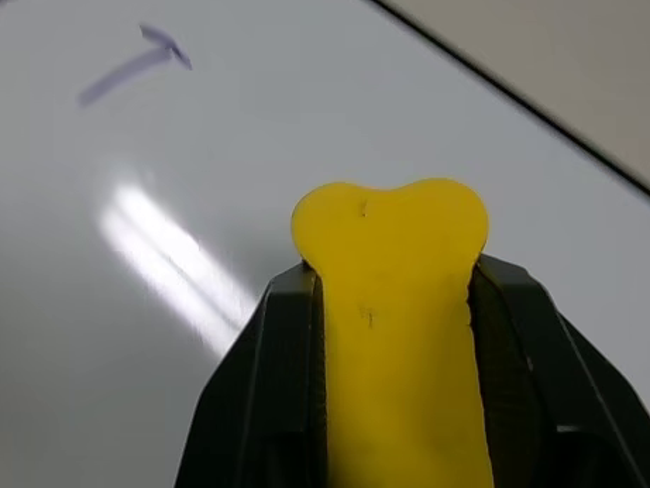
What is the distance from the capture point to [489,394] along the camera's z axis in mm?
82

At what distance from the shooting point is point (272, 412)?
0.063 meters

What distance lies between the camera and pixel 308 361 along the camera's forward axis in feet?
0.224

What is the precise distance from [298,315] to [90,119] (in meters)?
0.125

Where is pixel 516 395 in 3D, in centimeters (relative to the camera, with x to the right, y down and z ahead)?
(2.4, 1.9, 7.0)

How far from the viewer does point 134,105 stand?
17.4 centimetres

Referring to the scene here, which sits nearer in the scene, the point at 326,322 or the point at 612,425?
the point at 612,425

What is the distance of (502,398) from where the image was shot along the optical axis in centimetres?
7.5

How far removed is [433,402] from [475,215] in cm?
3.6

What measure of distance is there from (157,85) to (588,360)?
0.502 feet

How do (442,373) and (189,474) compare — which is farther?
(442,373)

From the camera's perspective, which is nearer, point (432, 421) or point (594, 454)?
point (594, 454)

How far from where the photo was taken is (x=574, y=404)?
63 mm

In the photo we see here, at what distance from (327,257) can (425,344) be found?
2.2 cm

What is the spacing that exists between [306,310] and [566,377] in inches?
1.37

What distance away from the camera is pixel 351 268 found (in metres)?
0.095

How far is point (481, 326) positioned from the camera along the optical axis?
88 millimetres

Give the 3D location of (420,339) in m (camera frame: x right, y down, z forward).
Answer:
(0.015, 0.015, 0.090)

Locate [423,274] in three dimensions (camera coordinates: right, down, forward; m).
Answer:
(0.017, 0.005, 0.094)

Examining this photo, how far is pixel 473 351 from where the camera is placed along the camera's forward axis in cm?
8.8

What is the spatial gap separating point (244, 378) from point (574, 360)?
4.1 cm
